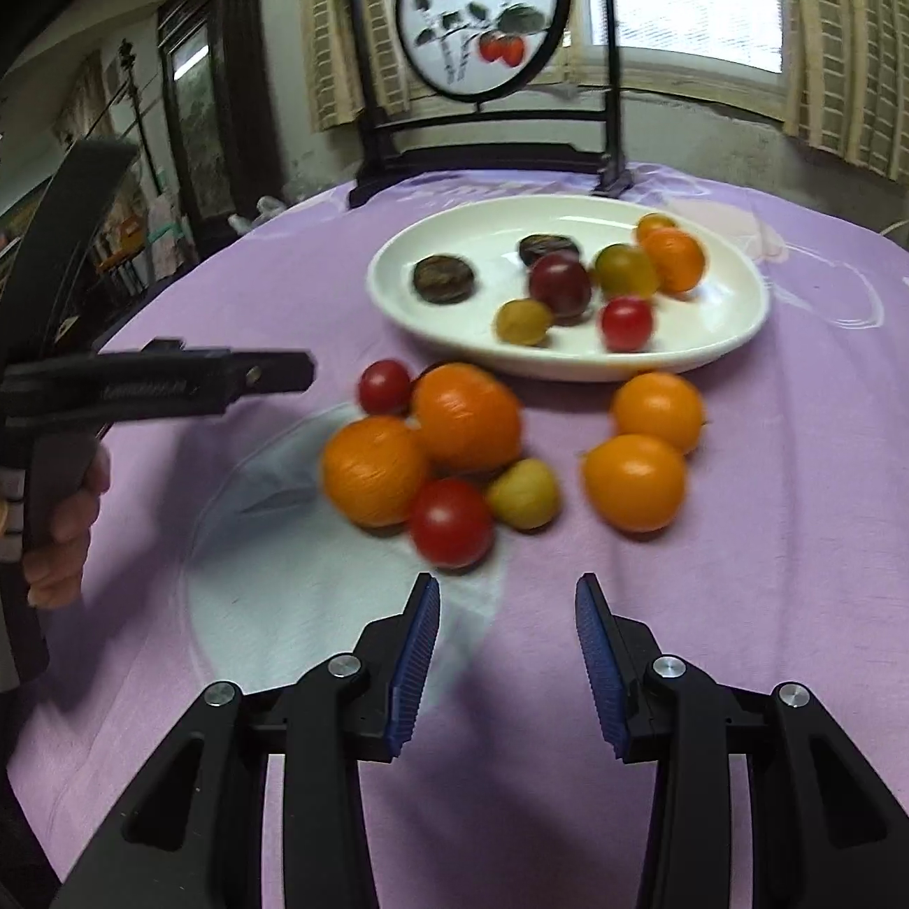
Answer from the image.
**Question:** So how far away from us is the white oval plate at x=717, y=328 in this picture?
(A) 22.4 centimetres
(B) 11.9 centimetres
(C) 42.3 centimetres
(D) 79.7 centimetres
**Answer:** A

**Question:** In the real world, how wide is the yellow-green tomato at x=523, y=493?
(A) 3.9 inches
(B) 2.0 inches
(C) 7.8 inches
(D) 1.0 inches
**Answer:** D

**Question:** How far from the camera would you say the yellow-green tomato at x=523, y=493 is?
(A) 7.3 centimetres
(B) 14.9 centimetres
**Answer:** B

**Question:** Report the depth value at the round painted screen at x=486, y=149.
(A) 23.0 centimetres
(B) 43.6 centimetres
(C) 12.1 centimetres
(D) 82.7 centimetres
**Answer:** B

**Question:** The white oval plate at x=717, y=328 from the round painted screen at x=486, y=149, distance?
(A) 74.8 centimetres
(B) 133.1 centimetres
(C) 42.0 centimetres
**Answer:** C

